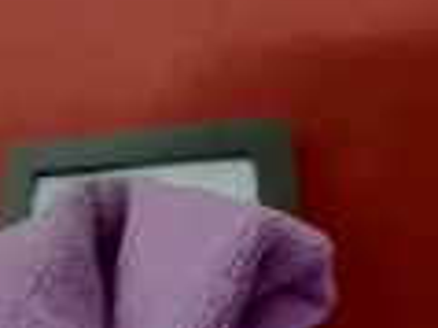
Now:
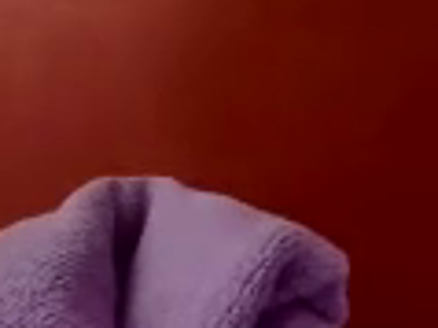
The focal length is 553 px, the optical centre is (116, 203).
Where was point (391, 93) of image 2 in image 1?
[425, 40]
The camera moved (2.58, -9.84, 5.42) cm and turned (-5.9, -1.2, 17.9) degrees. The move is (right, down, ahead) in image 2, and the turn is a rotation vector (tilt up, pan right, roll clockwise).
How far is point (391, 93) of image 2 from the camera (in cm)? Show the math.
Same point in image 1: (425, 40)
Lens distortion: too large to triangulate
Depth ≈ 15.1 cm
